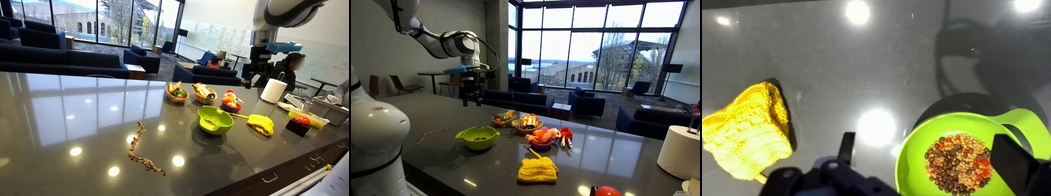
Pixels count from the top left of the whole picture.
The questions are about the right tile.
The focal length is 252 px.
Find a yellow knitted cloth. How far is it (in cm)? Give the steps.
Position in the image: (747, 133)
Edges: (716, 162), (787, 114)
Apparent size = √((787 − 716)² + (162 − 114)²) = 86 px
True size ≈ 16.7 cm
Depth = focal length × true size / apparent size = 252 × 16.7 / 86 = 48.9 cm
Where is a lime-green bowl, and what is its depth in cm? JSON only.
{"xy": [909, 171], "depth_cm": 42.9}
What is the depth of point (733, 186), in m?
0.538
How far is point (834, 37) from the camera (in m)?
0.455
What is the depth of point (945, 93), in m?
0.437
